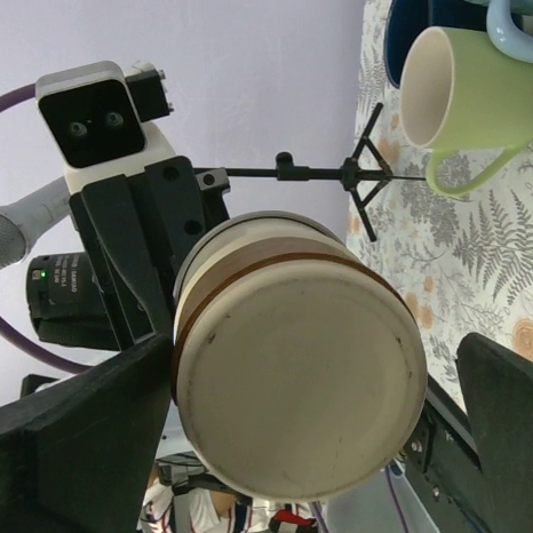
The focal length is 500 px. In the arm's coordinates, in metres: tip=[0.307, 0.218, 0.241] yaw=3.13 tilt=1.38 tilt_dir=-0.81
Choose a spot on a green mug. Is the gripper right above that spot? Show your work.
Green mug: pixel (484, 100)
Where the gripper would land: right of the image
Error right in the image ≈ -0.154 m
Error up in the image ≈ 0.119 m
Image right, in the arm's axes = (cos(yaw), sin(yaw)) = (cos(3.13), sin(3.13)) = (-1.000, 0.012)
Image up, in the arm's axes = (-sin(yaw), cos(yaw)) = (-0.012, -1.000)
Move = error right * image right + error up * image up = -0.154 * (-1.000, 0.012) + 0.119 * (-0.012, -1.000) = (0.153, -0.121) m
New position = tip + move = (0.307, 0.218) + (0.153, -0.121) = (0.460, 0.097) m
Length of the move = sqrt(0.153^2 + (-0.121)^2) = 0.195 m
Lined up (within 0.02 m)? 0.195 >= 0.02, so no
